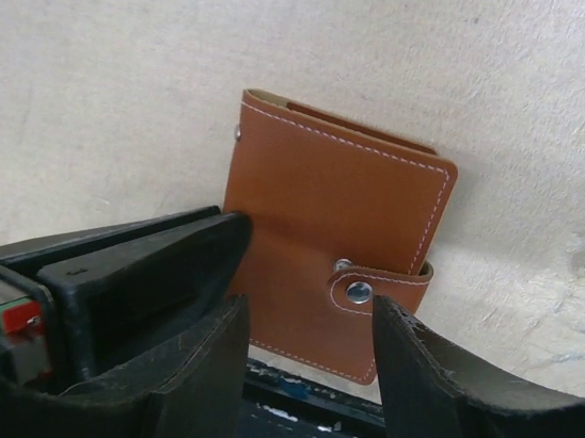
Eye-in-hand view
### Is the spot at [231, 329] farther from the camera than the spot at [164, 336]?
Nope.

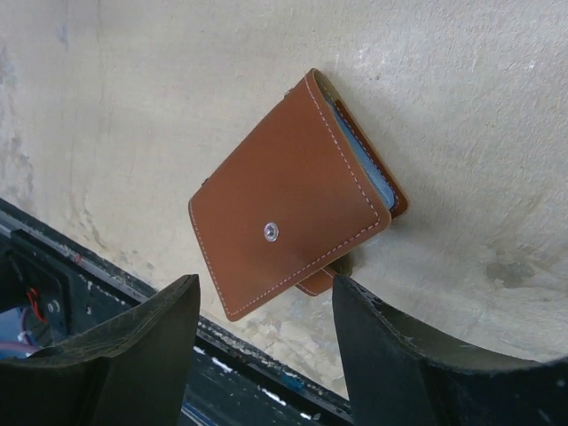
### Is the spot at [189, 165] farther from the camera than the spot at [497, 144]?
Yep.

